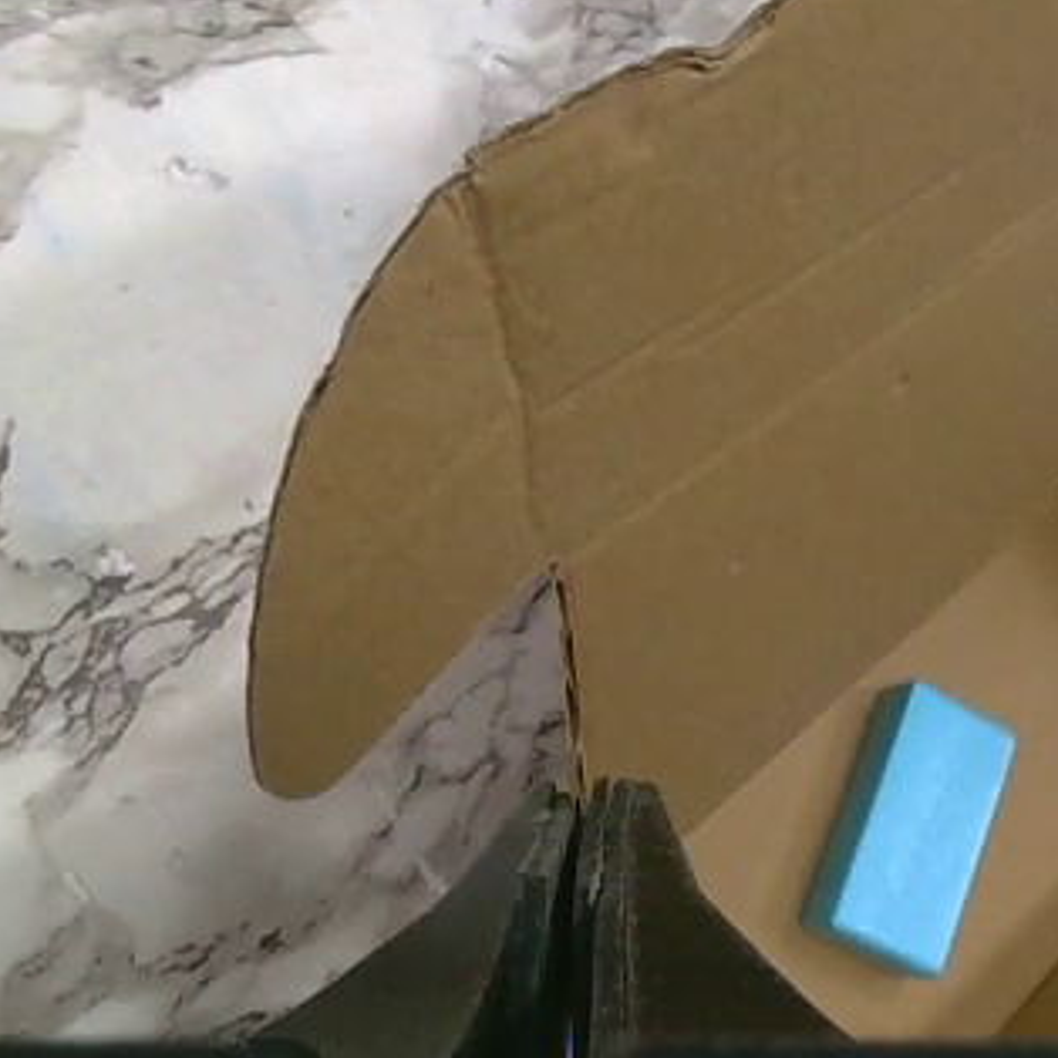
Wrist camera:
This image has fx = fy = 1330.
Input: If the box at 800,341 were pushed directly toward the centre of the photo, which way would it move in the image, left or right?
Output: Left.
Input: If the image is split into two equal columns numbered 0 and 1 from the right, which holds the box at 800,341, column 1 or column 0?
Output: Column 0.
